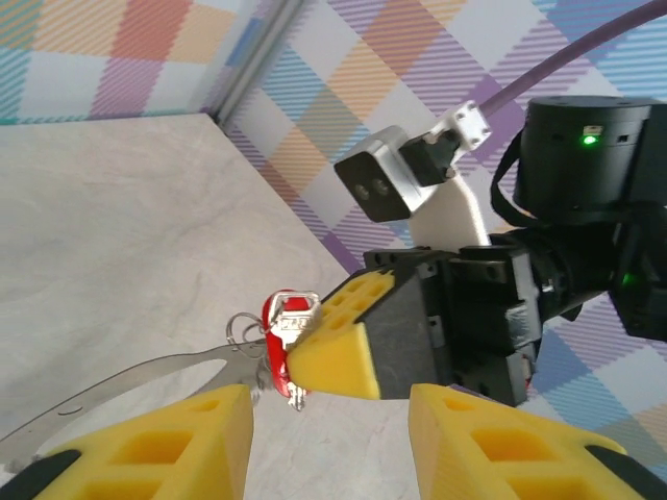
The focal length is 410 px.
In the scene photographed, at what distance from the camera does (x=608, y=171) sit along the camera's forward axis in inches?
7.87

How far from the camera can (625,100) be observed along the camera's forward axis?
207 mm

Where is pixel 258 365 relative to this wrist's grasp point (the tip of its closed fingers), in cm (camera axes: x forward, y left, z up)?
(9.5, 3.2, -1.7)

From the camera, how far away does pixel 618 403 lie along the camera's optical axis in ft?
2.022

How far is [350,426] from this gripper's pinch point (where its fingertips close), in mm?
418

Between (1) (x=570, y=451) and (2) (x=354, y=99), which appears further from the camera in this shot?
(2) (x=354, y=99)

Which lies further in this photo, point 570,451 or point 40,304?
point 40,304

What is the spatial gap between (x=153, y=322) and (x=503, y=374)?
1.099ft

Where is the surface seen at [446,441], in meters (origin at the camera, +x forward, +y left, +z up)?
(0.067, -0.020, -0.031)

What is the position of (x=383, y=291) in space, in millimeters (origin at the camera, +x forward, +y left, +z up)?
(185, -25, -18)

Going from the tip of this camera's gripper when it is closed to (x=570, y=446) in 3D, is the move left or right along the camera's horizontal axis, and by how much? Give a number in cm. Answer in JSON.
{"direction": "right", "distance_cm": 3.7}

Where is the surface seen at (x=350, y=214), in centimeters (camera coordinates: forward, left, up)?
(71.8, -4.0, 6.5)

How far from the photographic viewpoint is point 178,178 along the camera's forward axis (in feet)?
1.807

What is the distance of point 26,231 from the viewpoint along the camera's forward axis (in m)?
0.375

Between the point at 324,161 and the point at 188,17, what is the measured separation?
294 mm

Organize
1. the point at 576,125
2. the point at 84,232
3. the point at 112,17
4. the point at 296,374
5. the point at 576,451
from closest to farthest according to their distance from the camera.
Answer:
the point at 576,451 → the point at 296,374 → the point at 576,125 → the point at 84,232 → the point at 112,17

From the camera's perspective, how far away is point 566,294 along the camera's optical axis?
8.68 inches

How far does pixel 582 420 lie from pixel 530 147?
61.8 cm

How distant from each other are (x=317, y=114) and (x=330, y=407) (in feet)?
1.520

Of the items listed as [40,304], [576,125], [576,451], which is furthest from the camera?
[40,304]

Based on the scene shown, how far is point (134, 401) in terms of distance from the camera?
34.5cm

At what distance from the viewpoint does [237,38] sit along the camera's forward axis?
632 millimetres

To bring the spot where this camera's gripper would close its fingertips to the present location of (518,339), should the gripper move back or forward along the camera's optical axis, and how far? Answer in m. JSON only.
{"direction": "forward", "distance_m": 0.079}

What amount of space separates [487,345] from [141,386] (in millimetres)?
300

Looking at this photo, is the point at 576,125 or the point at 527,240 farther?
the point at 527,240

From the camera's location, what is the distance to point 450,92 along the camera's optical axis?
58.6cm

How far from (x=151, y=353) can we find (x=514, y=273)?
1.089ft
